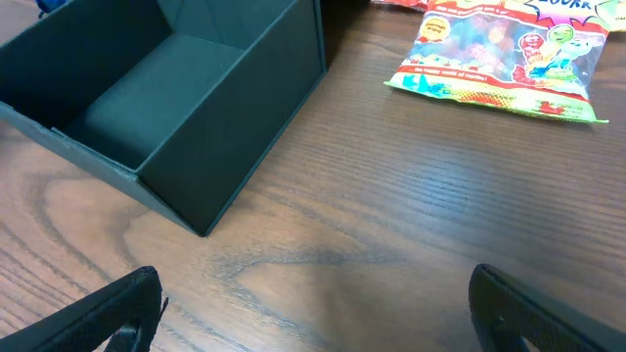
Please say if the Haribo bag at 505,53 is on the left or right of the tool.
1. right 2. left
=> 1
How far ahead of your fingertips is the Haribo bag at 505,53, counting only the way the gripper faces?
1. 49.6 cm 2. 30.8 cm 3. 80.1 cm 4. 19.1 cm
=> 4
My camera shows the Haribo bag at 505,53; should I move up or down in this frame to point straight at it?
1. up 2. down
=> 1
